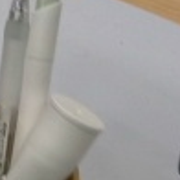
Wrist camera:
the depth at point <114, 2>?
38.5 cm.
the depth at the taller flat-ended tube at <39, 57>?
17.7 cm.
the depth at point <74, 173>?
17.6 cm.
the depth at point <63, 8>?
37.7 cm.
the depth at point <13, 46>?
17.4 cm.
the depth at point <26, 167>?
16.0 cm.
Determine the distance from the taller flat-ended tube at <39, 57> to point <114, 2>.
22.3 cm.
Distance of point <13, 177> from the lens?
16.3 cm.
